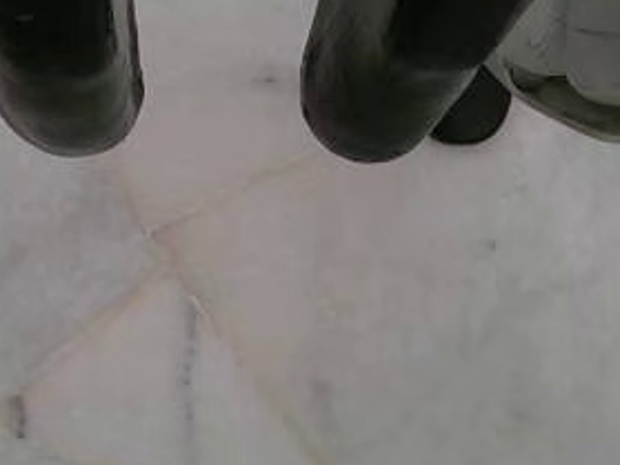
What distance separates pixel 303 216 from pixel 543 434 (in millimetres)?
225

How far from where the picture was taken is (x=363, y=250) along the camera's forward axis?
2.044 ft

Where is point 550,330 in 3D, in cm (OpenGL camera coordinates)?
(16.4, -6.7, -63.3)

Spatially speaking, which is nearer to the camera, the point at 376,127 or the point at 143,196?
the point at 376,127

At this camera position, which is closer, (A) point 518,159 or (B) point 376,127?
(B) point 376,127

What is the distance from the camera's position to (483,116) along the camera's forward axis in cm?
60.5

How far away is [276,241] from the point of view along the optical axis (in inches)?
24.39

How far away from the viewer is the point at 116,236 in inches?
24.19

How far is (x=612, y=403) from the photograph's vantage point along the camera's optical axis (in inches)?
25.11

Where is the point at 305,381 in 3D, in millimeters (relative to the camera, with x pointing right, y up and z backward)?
(-4, -105, -629)

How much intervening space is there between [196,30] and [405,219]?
0.196 meters

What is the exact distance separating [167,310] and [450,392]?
0.675ft

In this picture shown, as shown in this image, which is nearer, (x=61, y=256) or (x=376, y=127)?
(x=376, y=127)

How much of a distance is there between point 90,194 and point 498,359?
0.308m

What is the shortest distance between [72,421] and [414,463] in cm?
24.4

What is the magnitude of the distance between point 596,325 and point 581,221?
0.073 m

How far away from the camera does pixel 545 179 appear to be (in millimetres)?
623

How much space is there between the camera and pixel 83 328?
61.9 cm

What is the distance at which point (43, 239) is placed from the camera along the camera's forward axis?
612 millimetres

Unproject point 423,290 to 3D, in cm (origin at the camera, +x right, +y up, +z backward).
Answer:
(7.7, -4.0, -62.7)

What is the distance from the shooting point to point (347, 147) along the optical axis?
0.332 feet
